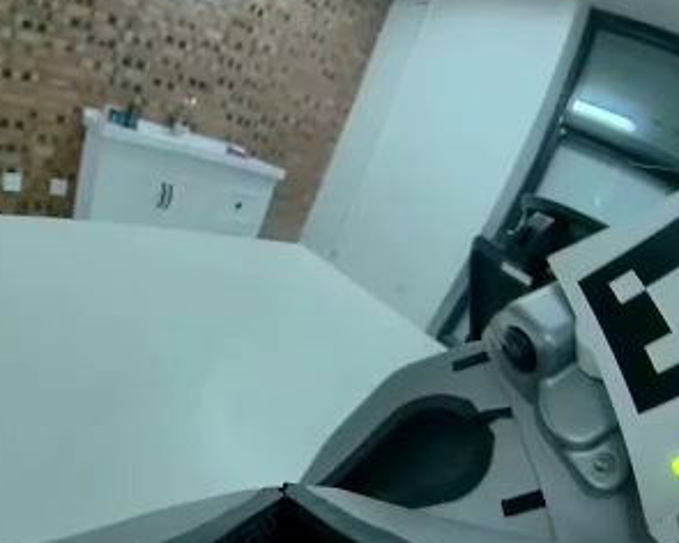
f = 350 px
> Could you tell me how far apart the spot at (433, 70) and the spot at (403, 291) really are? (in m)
roughly 1.456 m
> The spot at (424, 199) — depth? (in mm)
roughly 2231 mm
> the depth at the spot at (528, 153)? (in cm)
roughly 196.3 cm
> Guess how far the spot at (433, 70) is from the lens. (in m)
roughly 2.180 m
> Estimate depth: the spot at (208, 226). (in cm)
roughly 171.5 cm
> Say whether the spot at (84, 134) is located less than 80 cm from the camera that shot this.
no
